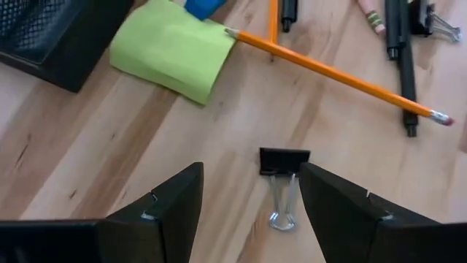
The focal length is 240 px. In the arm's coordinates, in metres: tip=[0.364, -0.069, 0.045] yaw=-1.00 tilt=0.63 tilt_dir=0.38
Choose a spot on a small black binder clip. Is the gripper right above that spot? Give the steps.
Small black binder clip: pixel (283, 162)
Where the gripper would land: (238, 182)
Gap right in the picture ≈ 0.031 m
Gap up in the picture ≈ 0.015 m
Picture right, in the arm's axes = (cos(yaw), sin(yaw)) = (cos(-1.00), sin(-1.00)) = (0.540, -0.841)
Picture up, in the arm's axes = (-sin(yaw), cos(yaw)) = (0.841, 0.540)
Move = gap right * picture right + gap up * picture up = 0.031 * (0.540, -0.841) + 0.015 * (0.841, 0.540) = (0.029, -0.018) m
Target = tip + move = (0.364, -0.069) + (0.029, -0.018) = (0.393, -0.087) m
Length of the move = sqrt(0.029^2 + (-0.018)^2) = 0.034 m
Lined up (within 0.02 m)? 0.034 >= 0.02, so no
